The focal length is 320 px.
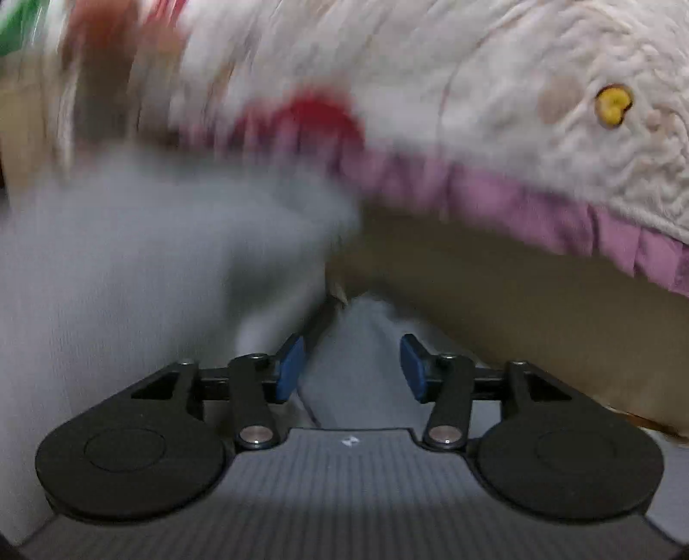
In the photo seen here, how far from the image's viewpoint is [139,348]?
0.361 ft

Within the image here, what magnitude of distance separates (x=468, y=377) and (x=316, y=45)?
38.4 cm

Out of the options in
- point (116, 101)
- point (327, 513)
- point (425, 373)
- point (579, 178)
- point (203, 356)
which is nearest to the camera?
point (327, 513)

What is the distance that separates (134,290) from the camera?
11.4cm

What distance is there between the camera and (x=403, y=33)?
0.261 m

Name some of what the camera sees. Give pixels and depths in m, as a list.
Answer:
- soft grey knit garment (129, 267): 0.115 m
- purple ruffled hem (538, 207): 0.252 m

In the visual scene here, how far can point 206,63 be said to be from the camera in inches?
16.06

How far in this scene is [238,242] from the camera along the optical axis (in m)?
0.163

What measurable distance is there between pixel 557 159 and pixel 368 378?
0.274 m

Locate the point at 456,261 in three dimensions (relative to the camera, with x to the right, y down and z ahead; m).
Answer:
(0.122, -0.007, 0.338)

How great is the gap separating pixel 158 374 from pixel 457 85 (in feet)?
1.030

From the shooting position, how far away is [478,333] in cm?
35.6

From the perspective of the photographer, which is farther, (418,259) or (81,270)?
(418,259)

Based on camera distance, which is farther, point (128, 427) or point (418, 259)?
point (418, 259)

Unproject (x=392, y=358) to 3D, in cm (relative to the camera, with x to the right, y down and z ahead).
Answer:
(4.9, 9.5, 32.5)

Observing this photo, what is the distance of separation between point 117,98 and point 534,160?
1.775 ft

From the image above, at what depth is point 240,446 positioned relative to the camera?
56 mm

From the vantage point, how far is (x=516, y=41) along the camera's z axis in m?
0.206
